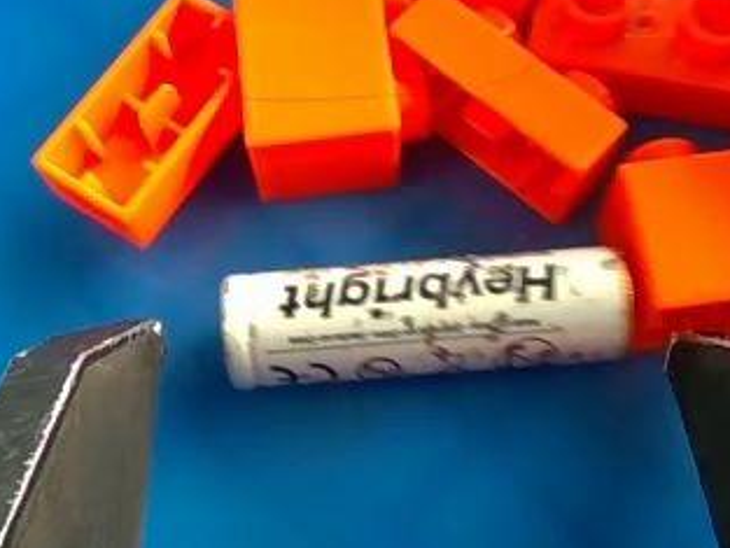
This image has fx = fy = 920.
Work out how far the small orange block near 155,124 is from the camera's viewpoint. 12.4 centimetres or so.
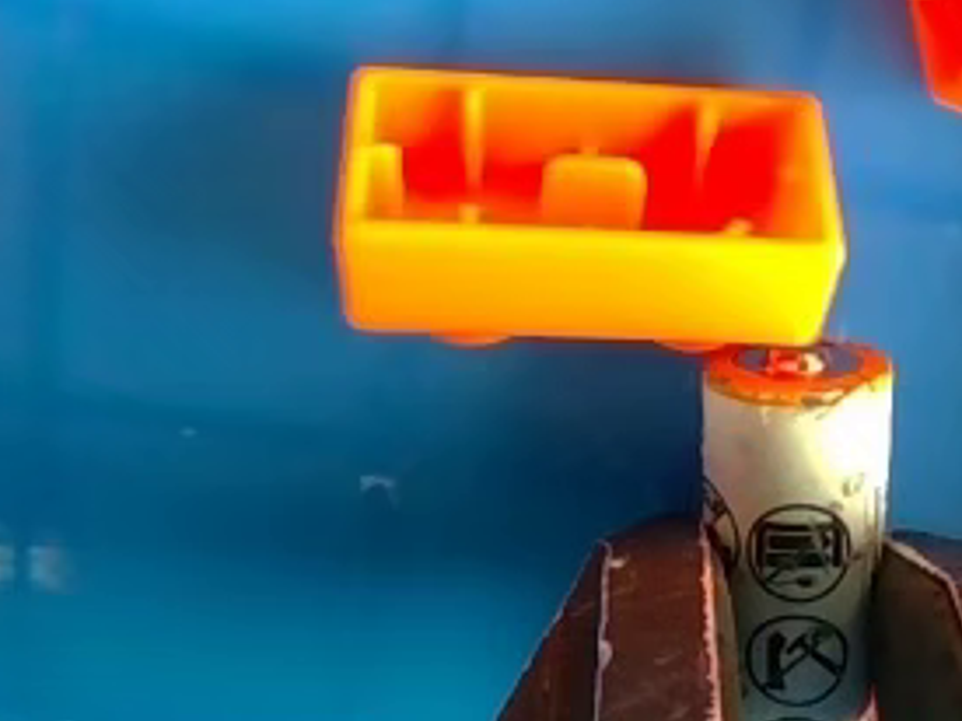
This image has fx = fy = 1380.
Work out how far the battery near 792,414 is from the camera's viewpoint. 10.0 centimetres or so.
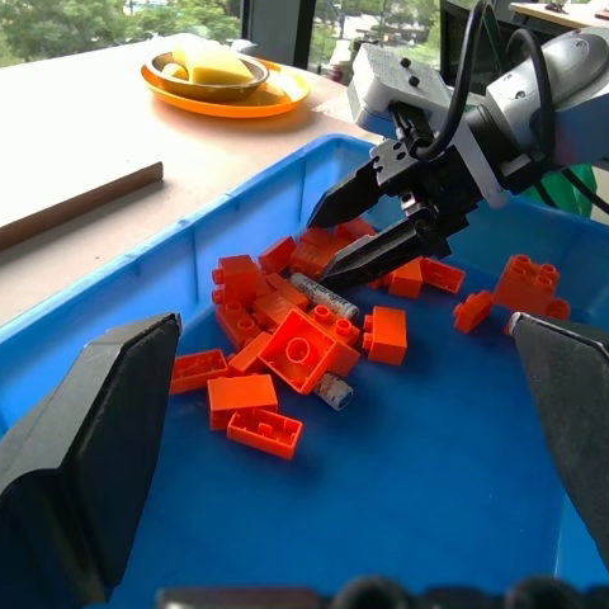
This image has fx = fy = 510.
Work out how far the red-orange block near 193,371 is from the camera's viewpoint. 23.6 centimetres or so.
